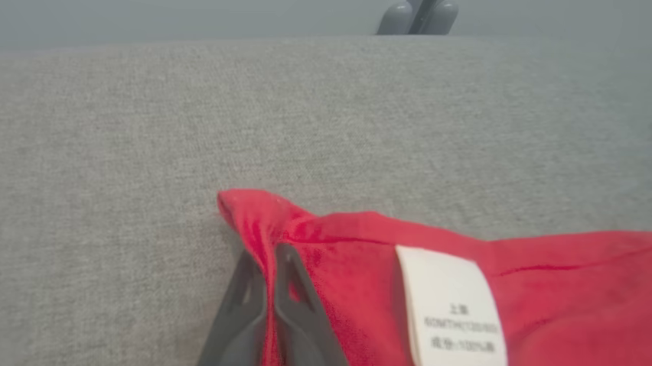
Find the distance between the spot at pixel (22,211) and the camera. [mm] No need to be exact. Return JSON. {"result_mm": 100}
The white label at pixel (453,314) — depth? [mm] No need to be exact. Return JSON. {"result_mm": 99}
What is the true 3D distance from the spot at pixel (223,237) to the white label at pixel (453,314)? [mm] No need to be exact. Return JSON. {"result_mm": 68}
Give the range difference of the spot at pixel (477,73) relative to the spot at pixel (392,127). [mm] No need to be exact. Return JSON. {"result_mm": 59}
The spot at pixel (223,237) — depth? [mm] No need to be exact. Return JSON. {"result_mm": 111}
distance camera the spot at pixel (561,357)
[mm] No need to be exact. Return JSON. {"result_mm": 103}
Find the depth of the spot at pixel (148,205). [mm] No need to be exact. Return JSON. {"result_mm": 112}
